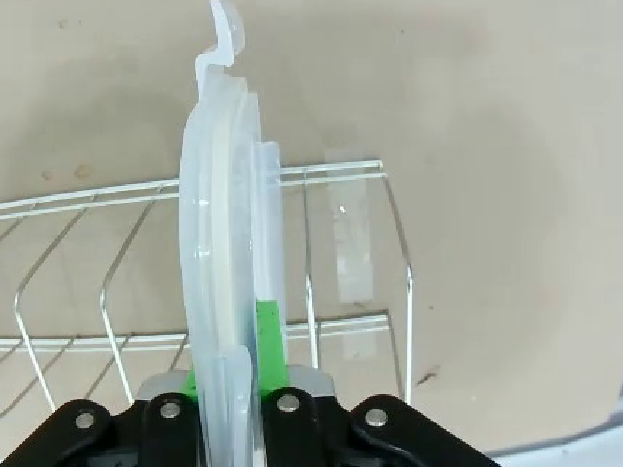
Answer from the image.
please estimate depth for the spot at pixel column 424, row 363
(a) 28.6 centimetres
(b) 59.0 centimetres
a
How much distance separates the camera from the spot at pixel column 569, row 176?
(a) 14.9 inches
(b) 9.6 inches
b
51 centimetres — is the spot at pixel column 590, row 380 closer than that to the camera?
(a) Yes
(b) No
a
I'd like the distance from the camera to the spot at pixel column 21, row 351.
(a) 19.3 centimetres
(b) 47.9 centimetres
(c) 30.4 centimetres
c
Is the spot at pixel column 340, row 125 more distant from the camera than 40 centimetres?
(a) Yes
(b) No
b
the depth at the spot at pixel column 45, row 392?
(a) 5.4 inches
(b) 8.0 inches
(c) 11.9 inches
c
